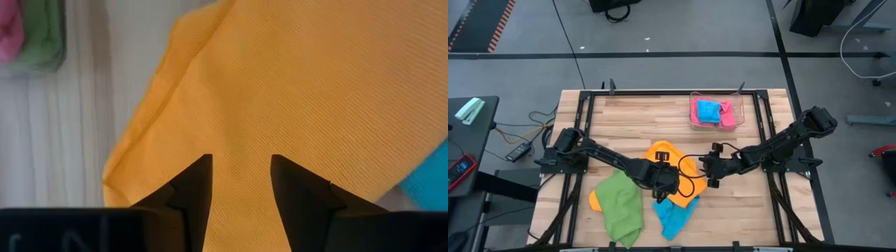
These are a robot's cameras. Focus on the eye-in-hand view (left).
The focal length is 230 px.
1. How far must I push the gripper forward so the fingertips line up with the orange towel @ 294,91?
Around 7.3 centimeters
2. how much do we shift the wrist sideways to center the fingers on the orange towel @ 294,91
4.1 centimeters to the right
